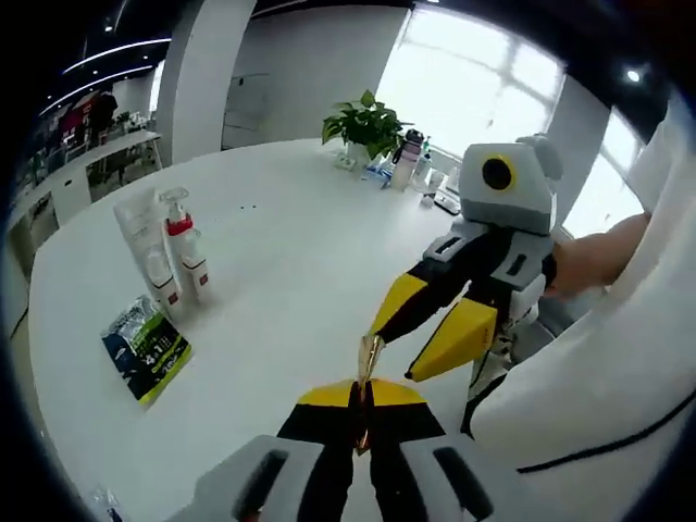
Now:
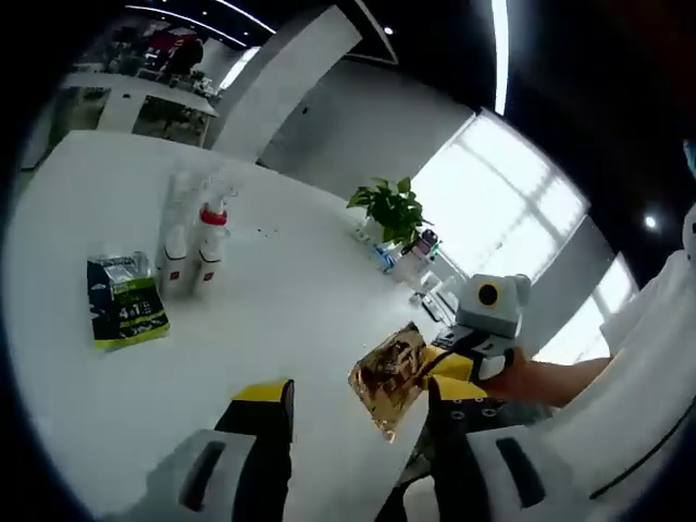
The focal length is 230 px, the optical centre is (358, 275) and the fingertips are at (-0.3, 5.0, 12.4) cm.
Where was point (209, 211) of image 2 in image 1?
[172, 223]
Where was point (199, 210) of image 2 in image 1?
[164, 228]
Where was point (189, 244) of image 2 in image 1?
[173, 261]
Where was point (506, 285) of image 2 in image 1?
[519, 155]
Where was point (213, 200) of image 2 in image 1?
[172, 210]
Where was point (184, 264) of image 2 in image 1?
[178, 282]
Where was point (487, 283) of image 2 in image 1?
[491, 157]
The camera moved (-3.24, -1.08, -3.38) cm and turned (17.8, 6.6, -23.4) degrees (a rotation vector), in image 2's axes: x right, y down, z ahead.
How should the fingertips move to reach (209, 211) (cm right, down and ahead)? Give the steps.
Same point in image 1: (172, 223)
Lens distortion: too large to triangulate
Estimated depth ≈ 24.6 cm
Right of the camera ≈ -19.5 cm
Down from the camera ≈ -8.4 cm
From the fingertips = (right, down, depth) - fingertips = (-19.5, -8.4, 24.6) - (-0.3, 5.0, 12.4) = (-19.2, -13.4, 12.2) cm
Would the fingertips close on that exact spot? no
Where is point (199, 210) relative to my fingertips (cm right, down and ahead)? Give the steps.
Same point in image 1: (164, 228)
Lens distortion: too large to triangulate
Estimated depth ≈ 23.3 cm
Right of the camera ≈ -20.2 cm
Down from the camera ≈ -8.3 cm
From the fingertips = (right, down, depth) - fingertips = (-20.2, -8.3, 23.3) - (-0.3, 5.0, 12.4) = (-19.9, -13.3, 10.9) cm
Would the fingertips close on that exact spot? no
